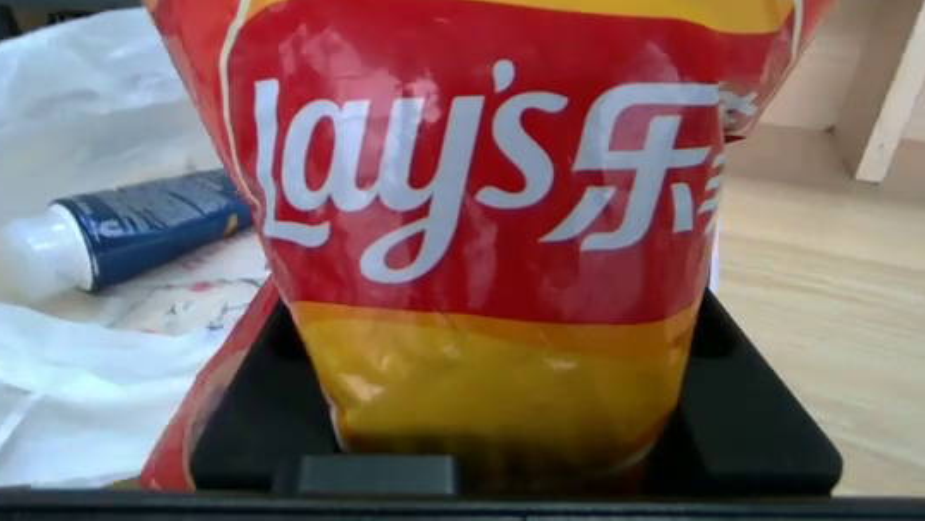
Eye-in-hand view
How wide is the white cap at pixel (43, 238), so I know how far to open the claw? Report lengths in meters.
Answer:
0.041 meters
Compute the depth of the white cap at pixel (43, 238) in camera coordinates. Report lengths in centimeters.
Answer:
30.5 centimeters
